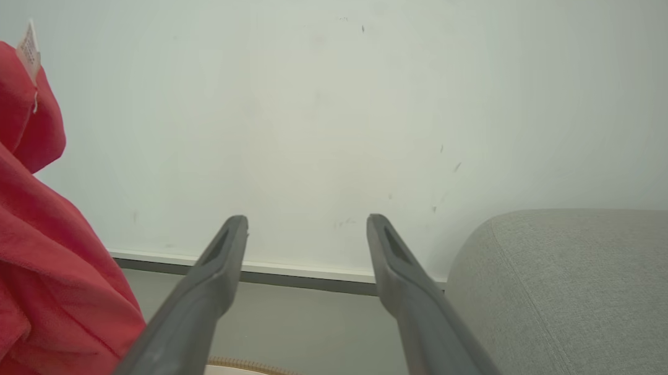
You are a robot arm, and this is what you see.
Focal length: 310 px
What depth would a depth sensor at the camera report for the spot at pixel (647, 144) (inches)? Leave out the unit.
19.7
I need to know: is the spot at pixel (437, 13) over 10in from the camera?
Yes
is the spot at pixel (624, 261) more distant from the lens than the spot at pixel (555, 92)
No
